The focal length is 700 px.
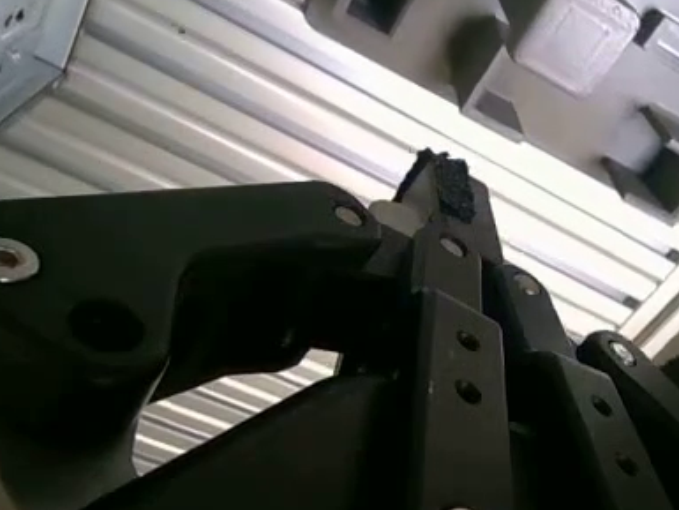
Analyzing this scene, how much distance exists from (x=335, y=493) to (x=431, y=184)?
86 millimetres

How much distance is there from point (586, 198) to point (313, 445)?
1.088 ft

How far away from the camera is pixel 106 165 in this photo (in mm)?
381

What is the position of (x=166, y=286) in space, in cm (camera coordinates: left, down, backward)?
(1.9, 0.3, -7.9)

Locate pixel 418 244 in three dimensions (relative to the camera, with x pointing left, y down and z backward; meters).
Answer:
(-0.013, -0.002, -0.109)

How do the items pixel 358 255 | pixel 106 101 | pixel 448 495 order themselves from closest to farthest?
pixel 448 495
pixel 358 255
pixel 106 101

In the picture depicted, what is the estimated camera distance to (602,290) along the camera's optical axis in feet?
1.34

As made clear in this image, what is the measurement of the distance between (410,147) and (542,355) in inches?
10.79

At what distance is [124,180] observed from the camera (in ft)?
1.26

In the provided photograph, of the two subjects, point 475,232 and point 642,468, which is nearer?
point 642,468

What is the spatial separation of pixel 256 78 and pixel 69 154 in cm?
10.9

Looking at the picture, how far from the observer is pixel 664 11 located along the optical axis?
30.3 centimetres

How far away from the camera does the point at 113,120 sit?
36.6 cm

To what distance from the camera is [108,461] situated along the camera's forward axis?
0.235ft

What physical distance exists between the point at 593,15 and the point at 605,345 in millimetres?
109

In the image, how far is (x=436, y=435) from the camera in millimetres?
72

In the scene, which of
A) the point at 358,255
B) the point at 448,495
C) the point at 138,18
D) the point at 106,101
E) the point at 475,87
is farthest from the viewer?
the point at 106,101

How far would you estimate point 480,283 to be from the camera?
0.12 meters

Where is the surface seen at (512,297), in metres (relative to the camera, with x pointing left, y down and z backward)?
(-0.028, 0.007, -0.112)

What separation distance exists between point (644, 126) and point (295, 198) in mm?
292

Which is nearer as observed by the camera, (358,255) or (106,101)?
(358,255)

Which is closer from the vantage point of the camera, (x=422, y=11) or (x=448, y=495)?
(x=448, y=495)

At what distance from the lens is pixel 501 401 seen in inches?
3.23
